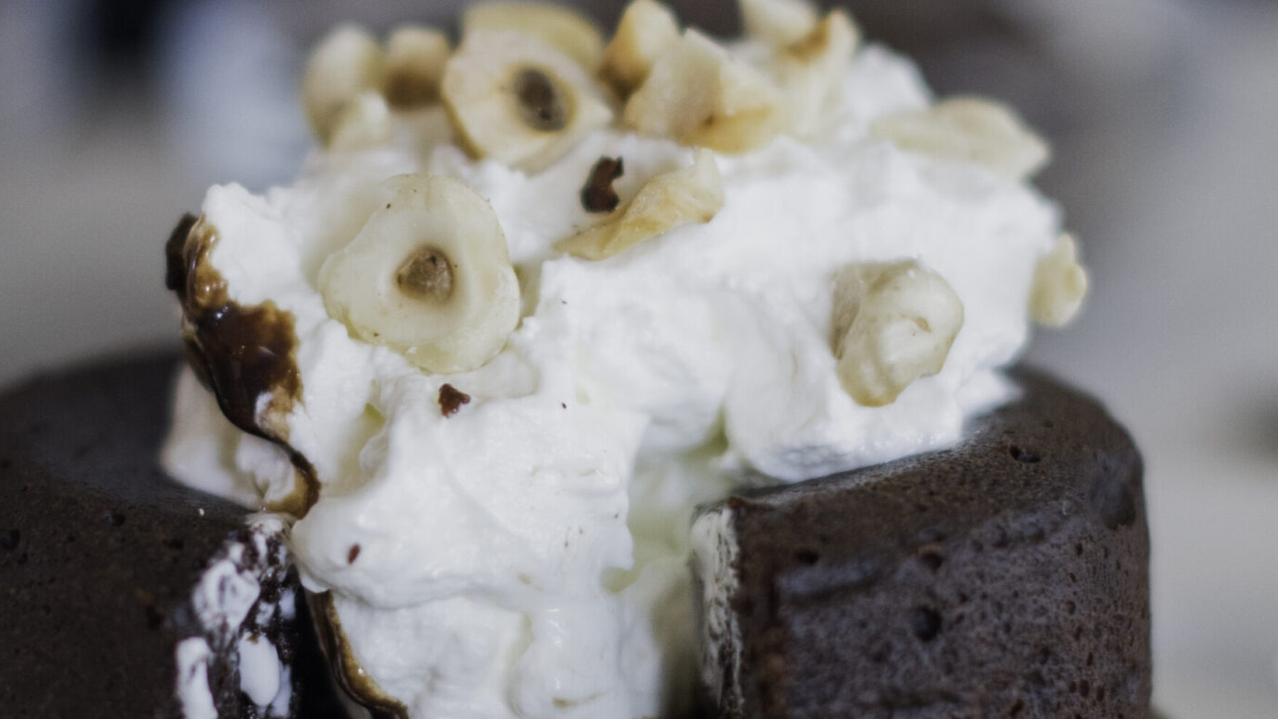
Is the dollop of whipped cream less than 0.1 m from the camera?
No
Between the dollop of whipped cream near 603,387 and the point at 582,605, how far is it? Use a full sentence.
The segment joining the point at 582,605 and the dollop of whipped cream near 603,387 has a length of 0.013 m.
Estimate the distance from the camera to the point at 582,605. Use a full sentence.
From where the picture was taken, the point at 582,605 is about 0.197 m away.
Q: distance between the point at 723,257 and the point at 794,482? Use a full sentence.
The straight-line distance between the point at 723,257 and the point at 794,482 is 0.014 m.
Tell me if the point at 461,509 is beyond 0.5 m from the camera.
No
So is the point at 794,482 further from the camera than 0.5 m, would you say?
No
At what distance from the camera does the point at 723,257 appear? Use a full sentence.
In camera coordinates, the point at 723,257 has a depth of 0.196 m.
